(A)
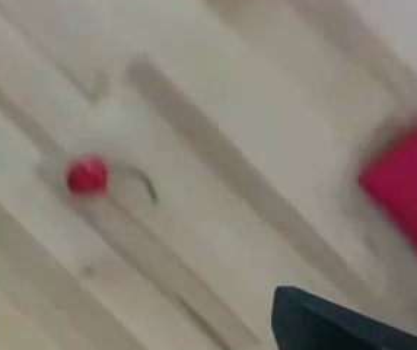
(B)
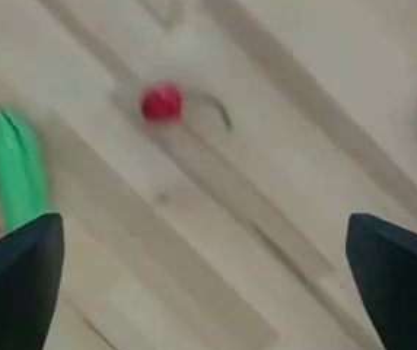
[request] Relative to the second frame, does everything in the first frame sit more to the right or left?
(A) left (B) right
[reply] (A)
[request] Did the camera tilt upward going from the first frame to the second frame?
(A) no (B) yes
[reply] (A)
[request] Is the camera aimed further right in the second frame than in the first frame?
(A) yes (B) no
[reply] (B)
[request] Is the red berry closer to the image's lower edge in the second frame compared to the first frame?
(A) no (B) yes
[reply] (A)
